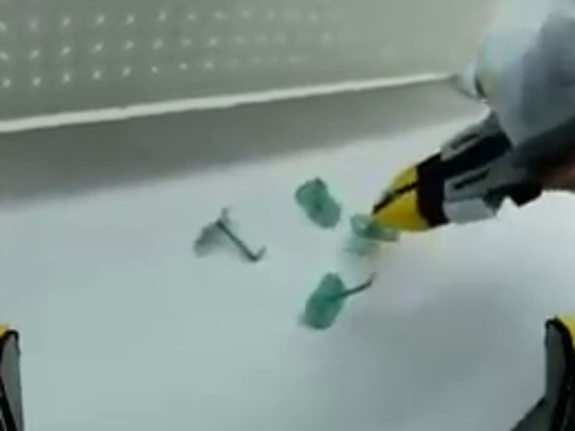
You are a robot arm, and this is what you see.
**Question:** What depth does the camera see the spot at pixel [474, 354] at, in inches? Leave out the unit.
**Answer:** 13.1

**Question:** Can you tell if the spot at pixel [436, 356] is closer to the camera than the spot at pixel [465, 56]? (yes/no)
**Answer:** Yes.

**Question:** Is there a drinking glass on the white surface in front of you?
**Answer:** No, there is no drinking glass on the white surface.

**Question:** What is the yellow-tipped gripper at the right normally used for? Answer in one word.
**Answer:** Grasping

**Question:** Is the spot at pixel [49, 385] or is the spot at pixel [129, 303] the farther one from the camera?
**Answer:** spot at pixel [129, 303]

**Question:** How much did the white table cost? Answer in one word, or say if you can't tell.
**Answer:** Unknown

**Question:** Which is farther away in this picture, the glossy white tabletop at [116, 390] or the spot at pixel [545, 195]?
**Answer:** spot at pixel [545, 195]

